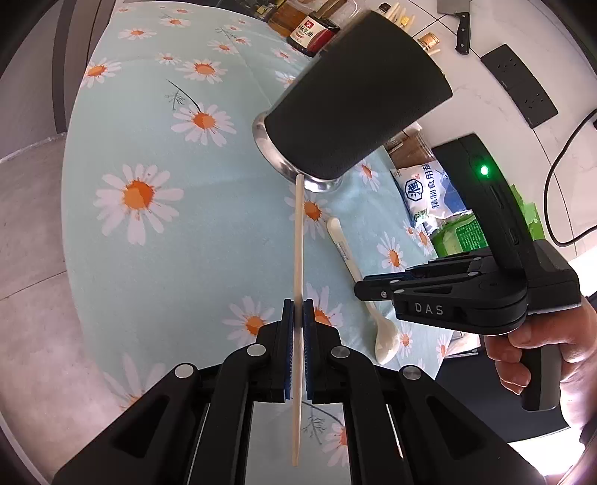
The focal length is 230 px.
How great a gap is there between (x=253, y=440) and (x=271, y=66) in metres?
0.451

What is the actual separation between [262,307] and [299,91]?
17.1 cm

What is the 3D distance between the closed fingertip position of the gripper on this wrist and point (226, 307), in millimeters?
45

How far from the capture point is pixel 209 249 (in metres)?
0.140

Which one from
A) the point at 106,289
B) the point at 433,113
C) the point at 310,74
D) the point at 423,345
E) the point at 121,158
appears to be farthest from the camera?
the point at 433,113

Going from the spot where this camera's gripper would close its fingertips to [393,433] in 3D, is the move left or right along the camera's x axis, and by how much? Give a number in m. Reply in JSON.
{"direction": "right", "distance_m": 0.024}

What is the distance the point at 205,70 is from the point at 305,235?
0.231m

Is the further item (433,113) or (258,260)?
(433,113)

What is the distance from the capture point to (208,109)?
0.178 m

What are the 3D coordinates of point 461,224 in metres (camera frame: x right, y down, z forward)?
(0.295, -0.046, 0.344)

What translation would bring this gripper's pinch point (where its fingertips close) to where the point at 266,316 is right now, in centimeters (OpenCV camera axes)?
(-2.2, 1.0, 1.7)

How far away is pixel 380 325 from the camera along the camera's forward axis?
7.78 inches

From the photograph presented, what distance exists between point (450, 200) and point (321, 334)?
1.227 feet

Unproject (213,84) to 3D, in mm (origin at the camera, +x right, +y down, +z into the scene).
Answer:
(-96, -183, 194)

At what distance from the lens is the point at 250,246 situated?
0.159m

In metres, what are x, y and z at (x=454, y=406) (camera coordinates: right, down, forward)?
(0.046, 0.047, 0.045)

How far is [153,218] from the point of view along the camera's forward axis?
12.2 cm

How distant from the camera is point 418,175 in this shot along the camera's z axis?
1.114 feet

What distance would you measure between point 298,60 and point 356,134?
36.4 cm

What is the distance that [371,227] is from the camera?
0.263 metres

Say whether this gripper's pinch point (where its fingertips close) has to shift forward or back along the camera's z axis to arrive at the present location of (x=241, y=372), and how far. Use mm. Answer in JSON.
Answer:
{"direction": "back", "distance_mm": 64}

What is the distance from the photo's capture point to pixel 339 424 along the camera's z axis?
0.146 metres

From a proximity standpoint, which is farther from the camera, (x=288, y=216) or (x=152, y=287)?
(x=288, y=216)

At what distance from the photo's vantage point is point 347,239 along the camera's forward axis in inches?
8.94

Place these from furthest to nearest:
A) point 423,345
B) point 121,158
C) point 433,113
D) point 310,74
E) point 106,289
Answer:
point 433,113 > point 423,345 > point 310,74 > point 121,158 > point 106,289

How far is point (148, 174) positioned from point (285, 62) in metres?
0.359

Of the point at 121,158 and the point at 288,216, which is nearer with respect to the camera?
the point at 121,158
